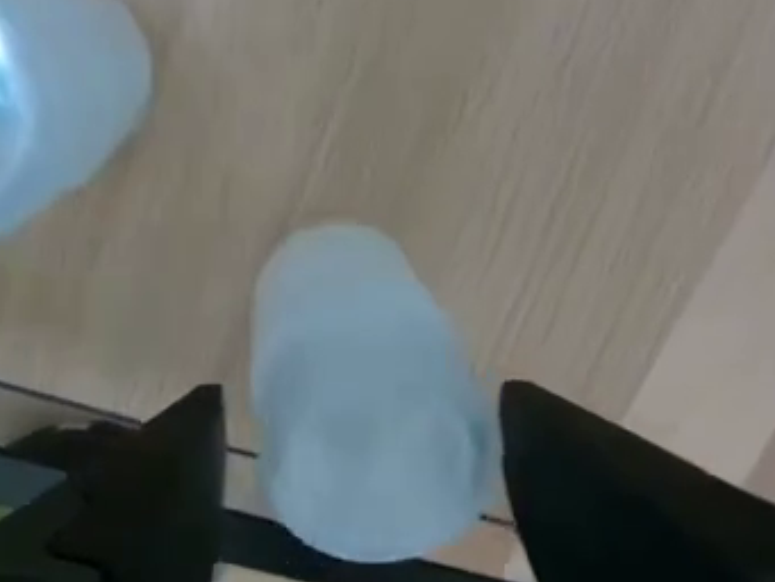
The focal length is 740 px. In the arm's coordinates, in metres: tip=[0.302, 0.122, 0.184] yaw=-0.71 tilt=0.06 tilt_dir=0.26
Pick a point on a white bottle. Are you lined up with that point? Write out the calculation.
White bottle: at (339, 455)
Where the gripper would land: (361, 418)
Gap right in the image: about -0.005 m
Gap up in the image: about 0.002 m
Image right, in the arm's axes = (cos(yaw), sin(yaw)) = (cos(-0.71), sin(-0.71)) = (0.758, -0.652)
Image up, in the arm's axes = (-sin(yaw), cos(yaw)) = (0.652, 0.758)
Move = gap right * image right + gap up * image up = -0.005 * (0.758, -0.652) + 0.002 * (0.652, 0.758) = (-0.002, 0.005) m
Goal = tip + move = (0.302, 0.122) + (-0.002, 0.005) = (0.300, 0.127) m
Distance to move = sqrt((-0.002)^2 + 0.005^2) = 0.005 m
Lined up (within 0.02 m)? 0.005 < 0.02, so yes
